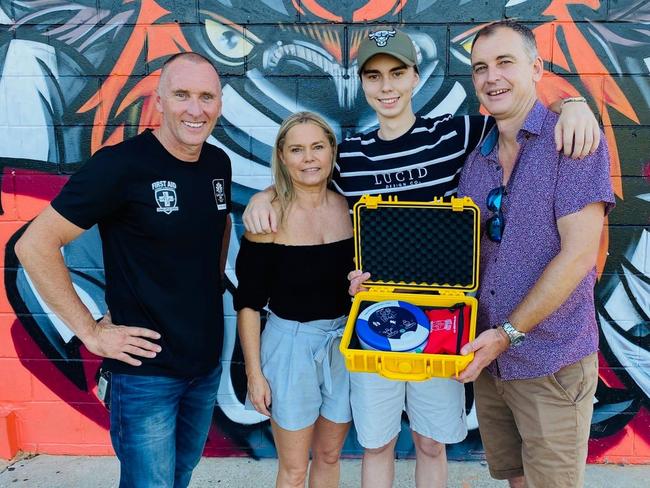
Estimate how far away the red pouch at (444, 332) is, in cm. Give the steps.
Edge pixels: (456, 304), (456, 354)
True size: about 18.5 cm
Size in the image = 354 - 304 = 50 px
Focal length: about 530 px
Depth = focal length * true size / size in the image = 530 * 18.5 / 50 = 196.1 cm
